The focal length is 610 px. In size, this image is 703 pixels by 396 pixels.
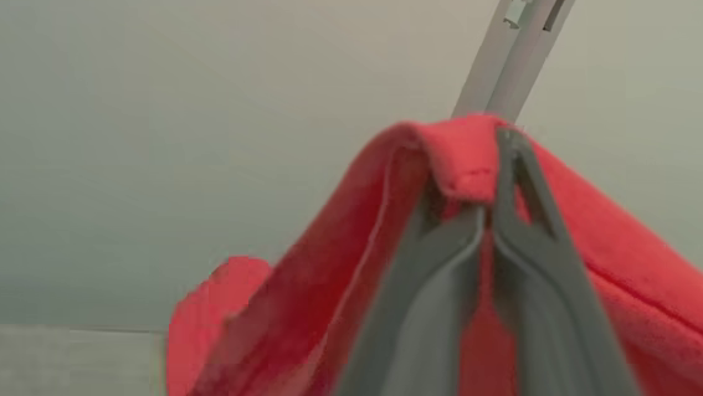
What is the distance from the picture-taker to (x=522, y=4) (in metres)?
0.485

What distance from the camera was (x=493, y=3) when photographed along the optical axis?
482 millimetres

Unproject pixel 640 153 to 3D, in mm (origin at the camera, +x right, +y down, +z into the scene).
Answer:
(306, -45, 604)

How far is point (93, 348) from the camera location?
0.276 meters

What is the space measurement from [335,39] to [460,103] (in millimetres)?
127

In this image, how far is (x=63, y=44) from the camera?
467mm

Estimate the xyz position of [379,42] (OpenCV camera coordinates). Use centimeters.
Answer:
(2.3, -12.7, 49.2)

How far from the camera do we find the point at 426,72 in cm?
51.3

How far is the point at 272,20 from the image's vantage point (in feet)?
1.546

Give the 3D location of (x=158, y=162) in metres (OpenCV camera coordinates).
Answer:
(-0.155, -0.031, 0.533)

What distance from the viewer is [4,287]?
582 mm

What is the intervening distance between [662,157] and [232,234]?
44.7 cm

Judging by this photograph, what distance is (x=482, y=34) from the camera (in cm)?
49.7

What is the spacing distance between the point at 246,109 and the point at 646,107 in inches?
15.23

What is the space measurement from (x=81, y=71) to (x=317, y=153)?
0.624 ft

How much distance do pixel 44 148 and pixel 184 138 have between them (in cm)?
10.2

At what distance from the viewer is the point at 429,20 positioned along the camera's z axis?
0.485m

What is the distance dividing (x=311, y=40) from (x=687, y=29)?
0.356 meters
